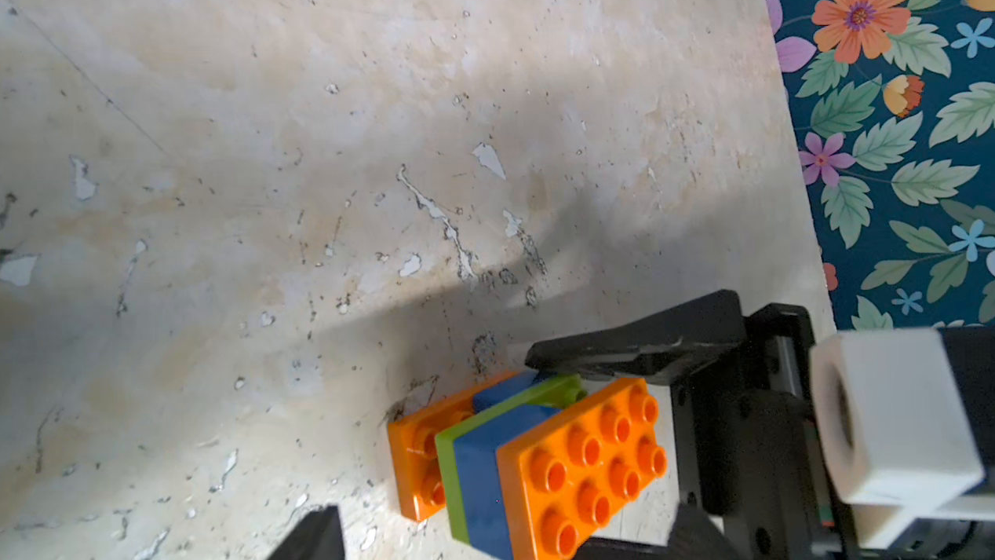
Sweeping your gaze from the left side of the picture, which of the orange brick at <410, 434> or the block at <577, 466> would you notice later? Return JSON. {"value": "the block"}
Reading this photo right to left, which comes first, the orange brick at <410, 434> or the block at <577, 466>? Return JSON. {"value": "the block"}
